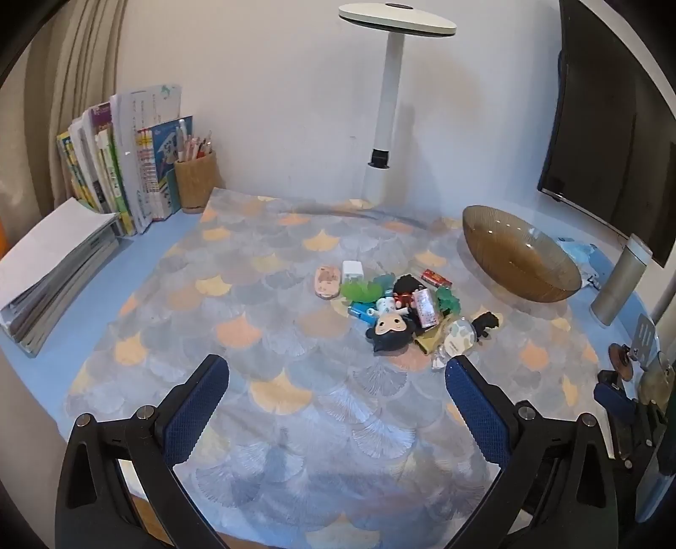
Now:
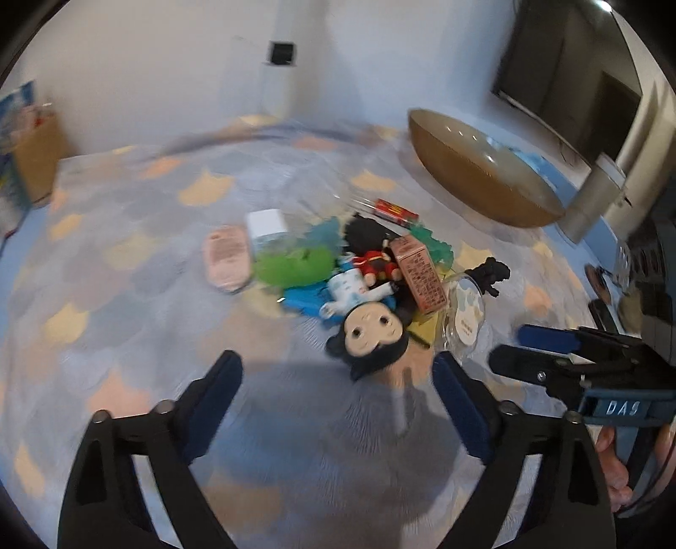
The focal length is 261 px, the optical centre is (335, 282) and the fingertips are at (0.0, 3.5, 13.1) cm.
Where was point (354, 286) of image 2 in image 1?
[388, 305]
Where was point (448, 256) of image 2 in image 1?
[456, 306]
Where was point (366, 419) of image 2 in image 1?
[375, 377]
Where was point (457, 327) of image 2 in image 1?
[446, 343]
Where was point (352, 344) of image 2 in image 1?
[377, 329]
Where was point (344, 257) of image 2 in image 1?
[388, 291]
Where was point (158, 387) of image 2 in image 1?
[270, 329]
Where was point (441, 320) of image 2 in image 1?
[439, 340]
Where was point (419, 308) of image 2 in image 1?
[421, 323]
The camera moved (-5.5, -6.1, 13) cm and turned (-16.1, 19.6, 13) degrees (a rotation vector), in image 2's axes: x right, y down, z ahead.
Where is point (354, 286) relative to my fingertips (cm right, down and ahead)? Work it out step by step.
Match in image 1: (388, 305)
Lens distortion: small
Without the rotation = (388, 305) rotated by (16.1, -19.6, -13) degrees = (293, 229)
Shift in x = 293 − 354 = -61 px
Pixels from centre = 293 − 335 = -42 px
Depth = (focal length × move right − pixels from centre × move ahead) ÷ shift = (261 × (-5.5) − (-42) × 13) ÷ (-61) = (-1435.5 − (-546)) ÷ (-61) = -889.5 ÷ (-61) = 14.6 cm
Right of the camera = (x − centre x) × depth ÷ focal length = (354 − 335) × 14.6 ÷ 261 = 1.1 cm
Down from the camera = (y − centre y) × depth ÷ focal length = (286 − 282) × 14.6 ÷ 261 = 0.2 cm
From the fingertips = (right, down, depth) − fingertips = (1.1, 0.2, 14.6) − (0.0, 3.5, 13.1) = (1.1, -3.3, 1.5) cm
Would the fingertips close on that exact spot? no
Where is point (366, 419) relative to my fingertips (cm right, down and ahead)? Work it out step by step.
Match in image 1: (375, 377)
Lens distortion: too large to triangulate
Estimated depth ≈ 13.8 cm
Right of the camera ≈ 1.8 cm
Down from the camera ≈ 8.1 cm
From the fingertips = (right, down, depth) − fingertips = (1.8, 8.1, 13.8) − (0.0, 3.5, 13.1) = (1.8, 4.6, 0.7) cm
Would the fingertips close on that exact spot? no
